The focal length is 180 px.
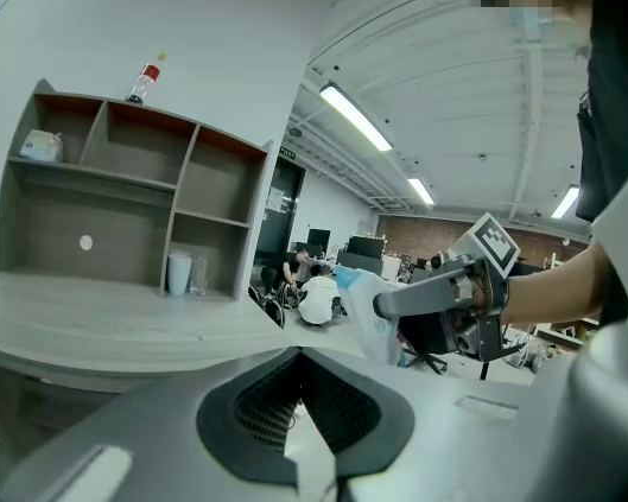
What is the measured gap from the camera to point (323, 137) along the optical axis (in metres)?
2.70

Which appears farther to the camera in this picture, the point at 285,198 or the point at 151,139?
the point at 285,198

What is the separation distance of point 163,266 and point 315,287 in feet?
6.37

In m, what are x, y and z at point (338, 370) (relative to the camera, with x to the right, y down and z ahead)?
(0.012, 0.055, 0.073)

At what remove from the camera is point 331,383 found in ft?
0.23

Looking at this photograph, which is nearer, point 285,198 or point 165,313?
point 165,313

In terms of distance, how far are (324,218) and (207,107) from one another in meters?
4.03

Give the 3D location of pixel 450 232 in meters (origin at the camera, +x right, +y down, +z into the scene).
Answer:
(3.634, -0.534, 4.213)

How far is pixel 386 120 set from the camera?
7.169 ft

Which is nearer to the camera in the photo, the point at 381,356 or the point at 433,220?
the point at 381,356

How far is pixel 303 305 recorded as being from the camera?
217.6 cm

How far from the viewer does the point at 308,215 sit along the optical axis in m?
4.18

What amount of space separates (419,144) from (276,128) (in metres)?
2.79

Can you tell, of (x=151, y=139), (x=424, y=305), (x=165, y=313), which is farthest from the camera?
(x=151, y=139)

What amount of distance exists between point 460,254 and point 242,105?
33.96 inches

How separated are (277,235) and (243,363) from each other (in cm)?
386.2

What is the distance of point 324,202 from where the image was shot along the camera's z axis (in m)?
4.40

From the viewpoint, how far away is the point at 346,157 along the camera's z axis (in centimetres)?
329.3

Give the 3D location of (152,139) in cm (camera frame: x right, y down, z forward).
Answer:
(-53.7, -39.4, 41.9)

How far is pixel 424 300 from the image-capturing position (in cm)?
15.2

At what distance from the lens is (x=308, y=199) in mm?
4130

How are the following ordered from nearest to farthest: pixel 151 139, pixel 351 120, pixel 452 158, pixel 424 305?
1. pixel 424 305
2. pixel 151 139
3. pixel 351 120
4. pixel 452 158

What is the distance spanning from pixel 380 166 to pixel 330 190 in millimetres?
1395
